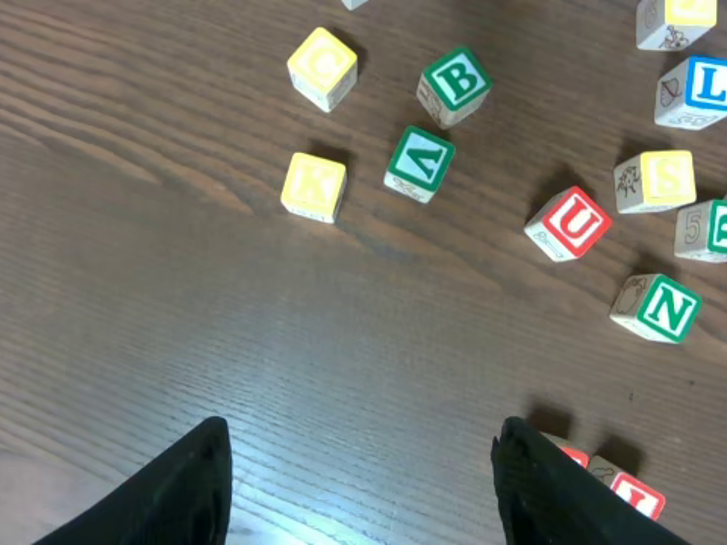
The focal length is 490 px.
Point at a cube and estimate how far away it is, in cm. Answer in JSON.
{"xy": [697, 100], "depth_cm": 27.6}
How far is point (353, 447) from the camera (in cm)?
29.5
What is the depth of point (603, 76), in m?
0.31
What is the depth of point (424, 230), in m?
0.30
